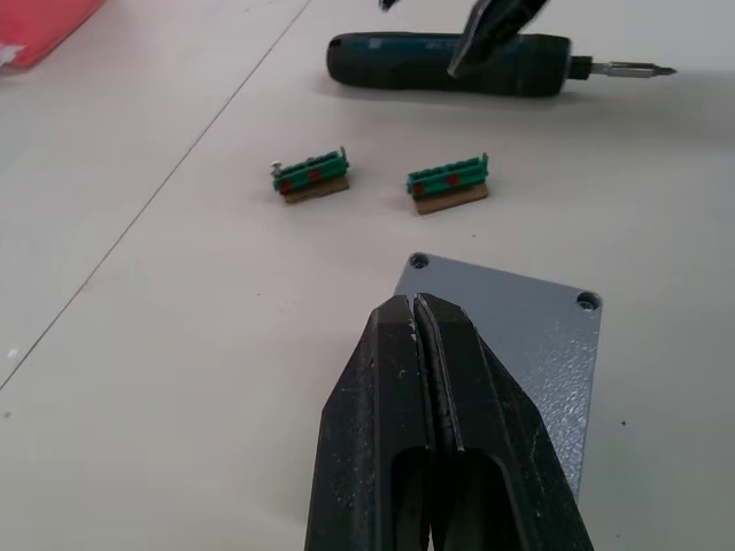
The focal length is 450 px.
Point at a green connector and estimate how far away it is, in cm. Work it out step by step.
Pixel: (467, 172)
Endpoints: (406, 188), (486, 167)
Apparent span = sqrt((486 - 406)**2 + (188 - 167)**2) = 83 px
Actual span ~ 4.7 cm
Distance = focal length * actual span / apparent span = 450 * 4.7 / 83 = 25.5 cm
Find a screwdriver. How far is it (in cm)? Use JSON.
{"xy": [534, 66], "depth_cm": 28.8}
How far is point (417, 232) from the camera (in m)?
0.262
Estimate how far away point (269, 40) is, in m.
0.414
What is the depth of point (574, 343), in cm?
14.9
